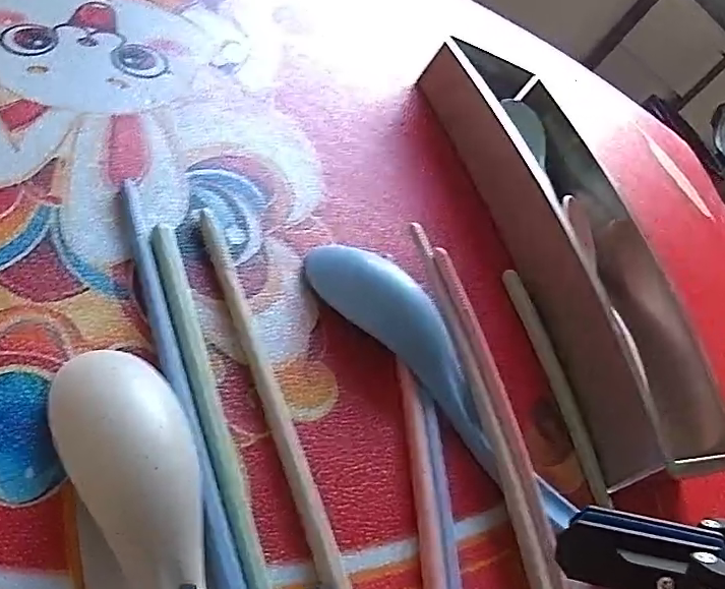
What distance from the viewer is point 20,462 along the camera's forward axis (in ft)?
0.464

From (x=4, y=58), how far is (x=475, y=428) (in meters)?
0.248

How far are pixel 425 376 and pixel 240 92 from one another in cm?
16.4

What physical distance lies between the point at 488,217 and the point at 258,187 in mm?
136

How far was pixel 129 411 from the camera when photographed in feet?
0.482

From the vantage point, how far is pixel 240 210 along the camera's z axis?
239 mm

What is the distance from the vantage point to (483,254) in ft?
1.010

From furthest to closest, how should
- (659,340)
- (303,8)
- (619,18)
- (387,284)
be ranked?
(619,18)
(303,8)
(659,340)
(387,284)

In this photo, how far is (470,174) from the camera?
349 mm

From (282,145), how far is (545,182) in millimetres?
127

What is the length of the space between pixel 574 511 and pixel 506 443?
0.040 metres

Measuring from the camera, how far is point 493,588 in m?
0.197

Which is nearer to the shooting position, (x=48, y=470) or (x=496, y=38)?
(x=48, y=470)

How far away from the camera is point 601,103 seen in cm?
62.8

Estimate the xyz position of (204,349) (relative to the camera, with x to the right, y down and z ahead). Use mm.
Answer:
(-47, 16, 184)

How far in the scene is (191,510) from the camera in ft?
0.476

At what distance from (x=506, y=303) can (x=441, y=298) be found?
6.2cm

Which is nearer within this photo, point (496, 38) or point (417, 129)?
point (417, 129)

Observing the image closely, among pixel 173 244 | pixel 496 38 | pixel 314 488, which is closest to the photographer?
pixel 314 488

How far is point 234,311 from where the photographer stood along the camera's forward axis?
0.670 ft

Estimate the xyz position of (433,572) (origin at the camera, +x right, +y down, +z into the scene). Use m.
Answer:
(0.025, 0.085, 0.182)

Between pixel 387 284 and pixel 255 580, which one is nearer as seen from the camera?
pixel 255 580

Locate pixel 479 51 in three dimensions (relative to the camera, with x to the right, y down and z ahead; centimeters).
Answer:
(8.0, -16.1, 38.5)
